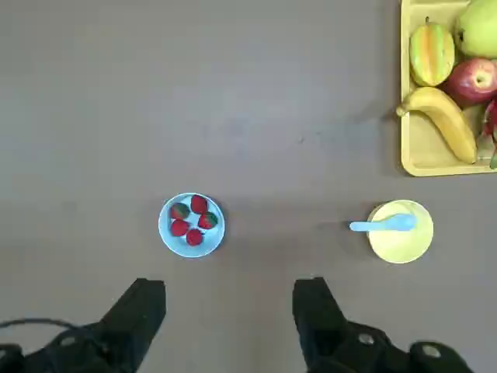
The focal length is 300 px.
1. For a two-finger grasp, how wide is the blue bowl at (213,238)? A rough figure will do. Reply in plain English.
Somewhere near 120 millimeters.
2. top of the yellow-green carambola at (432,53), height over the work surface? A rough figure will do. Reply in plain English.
Its top is 65 millimeters up.
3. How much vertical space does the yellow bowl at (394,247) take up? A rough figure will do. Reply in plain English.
It's 46 millimeters tall.
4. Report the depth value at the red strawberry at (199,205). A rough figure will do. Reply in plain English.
Roughly 550 millimeters.
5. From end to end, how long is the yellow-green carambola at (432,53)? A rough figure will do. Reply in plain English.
Probably 102 millimeters.
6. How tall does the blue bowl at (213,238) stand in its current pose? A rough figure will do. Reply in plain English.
It stands 44 millimeters high.
